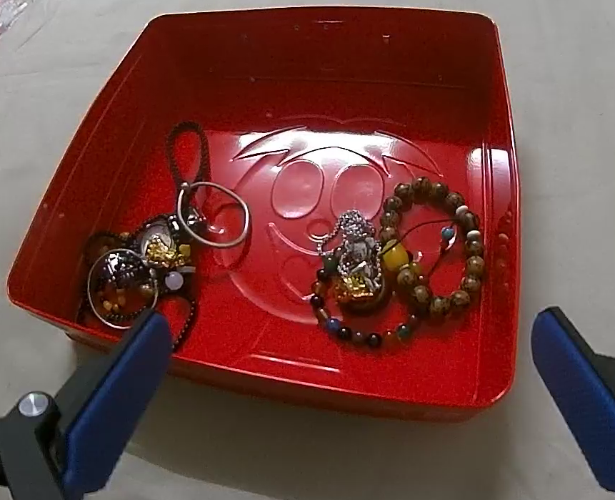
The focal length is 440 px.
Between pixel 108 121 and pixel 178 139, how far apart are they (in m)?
0.06

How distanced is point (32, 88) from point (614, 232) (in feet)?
1.77

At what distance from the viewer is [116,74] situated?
0.861 ft

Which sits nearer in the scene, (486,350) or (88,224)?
(486,350)

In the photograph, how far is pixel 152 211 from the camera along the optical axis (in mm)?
286

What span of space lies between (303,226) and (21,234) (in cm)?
22.8

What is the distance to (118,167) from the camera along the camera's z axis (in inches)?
11.11

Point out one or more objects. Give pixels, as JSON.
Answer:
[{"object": "red tray", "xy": [500, 182]}]

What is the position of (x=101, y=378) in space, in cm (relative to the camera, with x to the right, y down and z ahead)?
(-4.4, 2.8, 8.4)

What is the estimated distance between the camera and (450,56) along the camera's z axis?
0.848 feet

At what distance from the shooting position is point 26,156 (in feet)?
1.09

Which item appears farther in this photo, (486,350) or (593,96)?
(593,96)

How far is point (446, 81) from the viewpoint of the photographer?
0.27 meters

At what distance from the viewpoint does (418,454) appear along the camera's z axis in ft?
0.64

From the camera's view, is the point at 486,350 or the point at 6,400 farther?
the point at 6,400

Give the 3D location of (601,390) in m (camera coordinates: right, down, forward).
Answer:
(0.058, 0.031, 0.071)

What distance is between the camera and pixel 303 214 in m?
0.27

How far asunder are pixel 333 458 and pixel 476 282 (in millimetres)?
117
